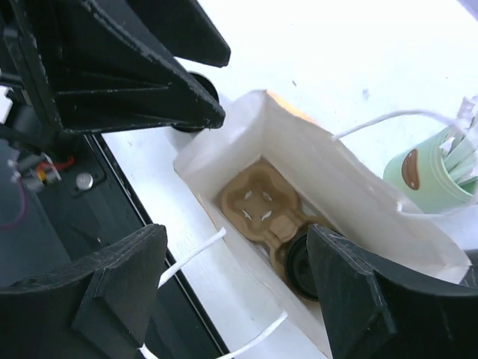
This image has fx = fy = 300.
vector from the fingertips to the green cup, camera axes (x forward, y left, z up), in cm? (24.4, -24.5, 2.7)
